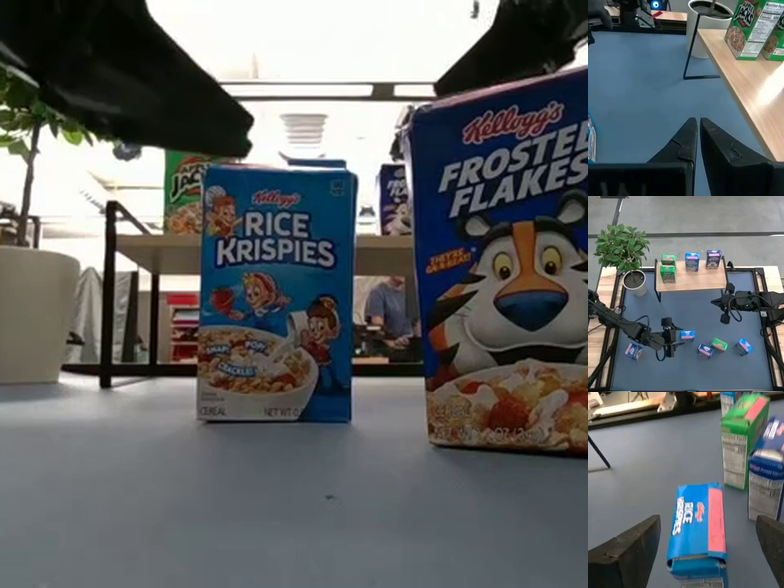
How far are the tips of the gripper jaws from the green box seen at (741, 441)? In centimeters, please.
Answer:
14.6cm
